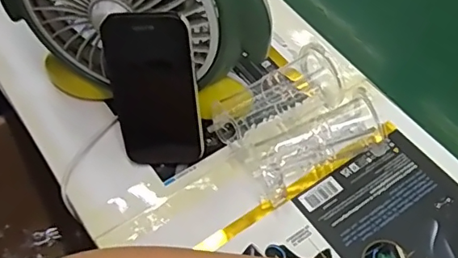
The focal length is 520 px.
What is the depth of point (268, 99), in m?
0.514
